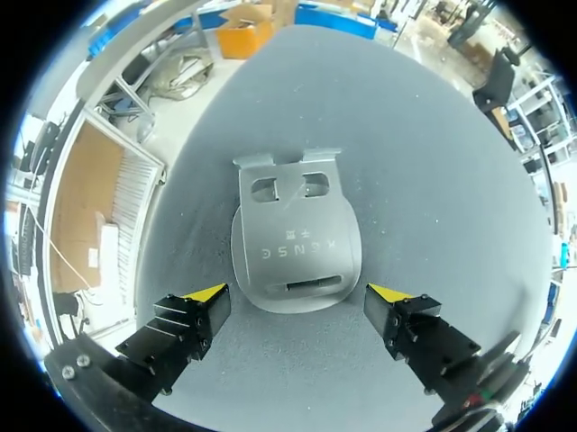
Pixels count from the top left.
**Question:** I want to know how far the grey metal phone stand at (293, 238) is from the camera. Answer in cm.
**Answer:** Approximately 10.3cm

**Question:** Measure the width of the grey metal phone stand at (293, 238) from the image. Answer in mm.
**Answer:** Approximately 86mm

